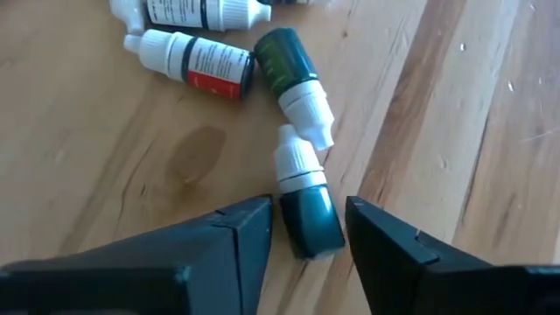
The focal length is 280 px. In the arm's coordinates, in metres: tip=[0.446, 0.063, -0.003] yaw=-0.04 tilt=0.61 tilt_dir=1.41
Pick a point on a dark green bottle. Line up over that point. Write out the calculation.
Dark green bottle: at (308, 206)
Where the gripper would land: (313, 206)
Error right in the image ~ -0.004 m
Error up in the image ~ -0.001 m
Image right, in the arm's axes = (cos(yaw), sin(yaw)) = (cos(-0.04), sin(-0.04)) = (0.999, -0.040)
Image up, in the arm's axes = (-sin(yaw), cos(yaw)) = (0.040, 0.999)
Move = error right * image right + error up * image up = -0.004 * (0.999, -0.040) + (-0.001) * (0.040, 0.999) = (-0.004, -0.001) m
New position = tip + move = (0.446, 0.063) + (-0.004, -0.001) = (0.442, 0.062) m
Length of the move = sqrt((-0.004)**2 + (-0.001)**2) = 0.004 m
Already lined up (within 0.02 m)? 0.004 < 0.02, so yes
